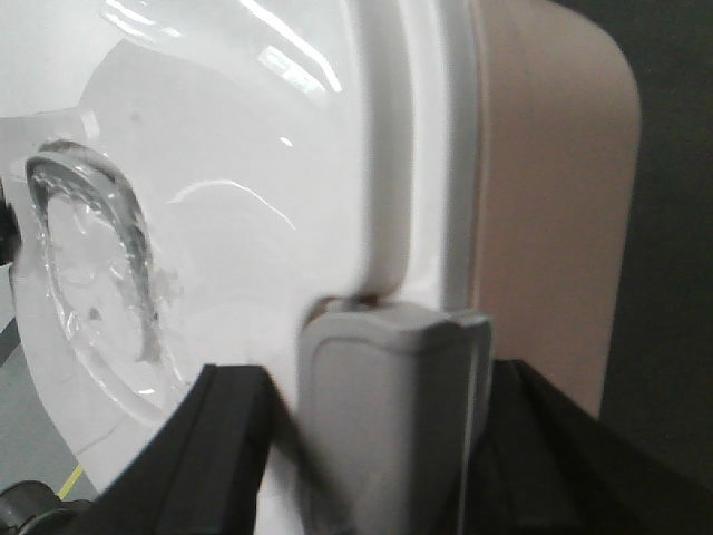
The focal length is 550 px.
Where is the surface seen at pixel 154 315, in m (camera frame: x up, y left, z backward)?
(-0.018, 0.053, -0.146)

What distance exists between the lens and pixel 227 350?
0.122 meters

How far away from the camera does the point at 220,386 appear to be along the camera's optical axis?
96mm

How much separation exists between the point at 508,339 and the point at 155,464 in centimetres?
6.2

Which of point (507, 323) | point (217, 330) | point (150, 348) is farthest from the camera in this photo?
point (150, 348)

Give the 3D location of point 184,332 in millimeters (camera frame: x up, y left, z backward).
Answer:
(-21, 43, -138)

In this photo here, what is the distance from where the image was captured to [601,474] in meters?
0.072

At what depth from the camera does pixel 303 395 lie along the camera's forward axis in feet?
0.309

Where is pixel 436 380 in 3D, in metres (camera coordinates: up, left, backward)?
(-0.018, -0.011, -0.078)

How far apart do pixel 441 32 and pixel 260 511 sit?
0.098m

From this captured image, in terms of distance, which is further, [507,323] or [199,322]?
[199,322]

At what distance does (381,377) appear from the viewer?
0.078 m

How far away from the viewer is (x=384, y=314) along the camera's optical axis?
81 millimetres

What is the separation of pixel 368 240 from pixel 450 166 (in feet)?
0.054

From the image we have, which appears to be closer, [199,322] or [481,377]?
[481,377]

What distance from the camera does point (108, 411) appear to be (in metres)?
0.185

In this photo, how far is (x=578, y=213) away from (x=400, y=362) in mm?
51

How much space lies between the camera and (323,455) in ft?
0.305

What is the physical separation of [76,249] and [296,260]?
10.3cm

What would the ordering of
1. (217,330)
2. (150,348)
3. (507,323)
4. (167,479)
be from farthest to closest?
1. (150,348)
2. (217,330)
3. (507,323)
4. (167,479)

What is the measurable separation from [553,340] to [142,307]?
104 mm

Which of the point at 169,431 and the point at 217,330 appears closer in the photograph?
the point at 169,431

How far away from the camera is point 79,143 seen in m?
0.149
